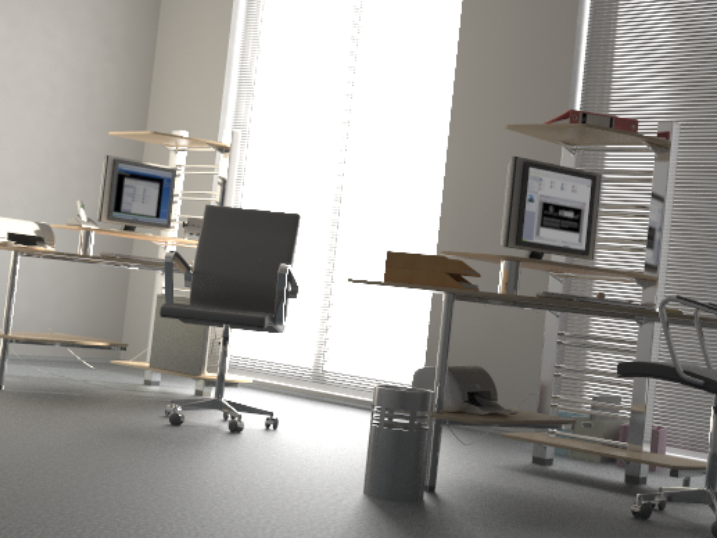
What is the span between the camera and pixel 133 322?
8.94 m

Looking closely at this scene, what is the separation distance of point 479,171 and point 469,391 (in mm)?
2648

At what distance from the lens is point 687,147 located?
6280mm

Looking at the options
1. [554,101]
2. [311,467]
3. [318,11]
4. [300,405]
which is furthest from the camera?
[318,11]

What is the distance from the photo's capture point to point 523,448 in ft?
20.4

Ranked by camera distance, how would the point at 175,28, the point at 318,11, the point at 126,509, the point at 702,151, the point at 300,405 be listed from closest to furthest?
the point at 126,509, the point at 702,151, the point at 300,405, the point at 318,11, the point at 175,28

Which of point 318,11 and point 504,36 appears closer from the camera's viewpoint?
point 504,36

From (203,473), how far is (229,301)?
1820mm

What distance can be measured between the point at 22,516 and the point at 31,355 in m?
5.38

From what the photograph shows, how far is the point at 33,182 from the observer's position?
8.35 m

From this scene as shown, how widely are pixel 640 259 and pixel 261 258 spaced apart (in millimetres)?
1969

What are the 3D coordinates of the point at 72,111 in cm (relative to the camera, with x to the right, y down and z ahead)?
(-200, -110, 854)

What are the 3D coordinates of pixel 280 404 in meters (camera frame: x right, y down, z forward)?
(-0.45, 0.79, 7.17)

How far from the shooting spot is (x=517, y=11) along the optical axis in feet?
22.8

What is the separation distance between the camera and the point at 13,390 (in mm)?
6310

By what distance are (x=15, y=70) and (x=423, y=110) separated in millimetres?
2794

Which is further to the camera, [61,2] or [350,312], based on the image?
[61,2]

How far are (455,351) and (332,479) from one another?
2.65 metres

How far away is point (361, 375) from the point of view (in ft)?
25.3

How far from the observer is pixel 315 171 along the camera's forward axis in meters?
8.13

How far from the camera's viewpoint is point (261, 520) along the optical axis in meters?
3.53

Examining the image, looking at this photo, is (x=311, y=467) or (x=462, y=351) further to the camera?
(x=462, y=351)

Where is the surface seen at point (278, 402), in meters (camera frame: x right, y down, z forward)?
(-0.47, 0.78, 7.24)
